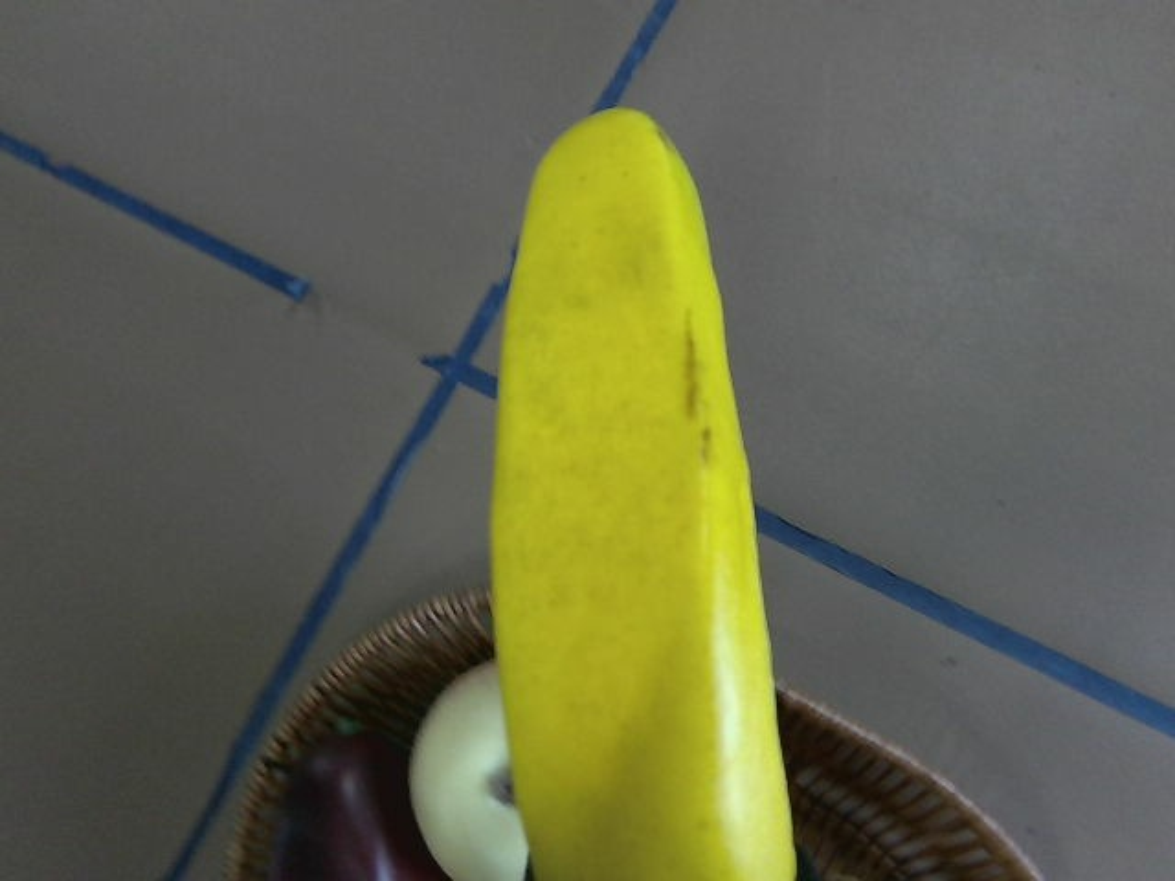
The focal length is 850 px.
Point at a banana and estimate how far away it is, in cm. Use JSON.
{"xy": [630, 624], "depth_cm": 11.7}
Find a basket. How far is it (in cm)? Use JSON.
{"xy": [874, 817], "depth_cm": 30.7}
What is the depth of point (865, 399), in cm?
36.5
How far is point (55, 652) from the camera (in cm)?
39.8
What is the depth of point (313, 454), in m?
0.400
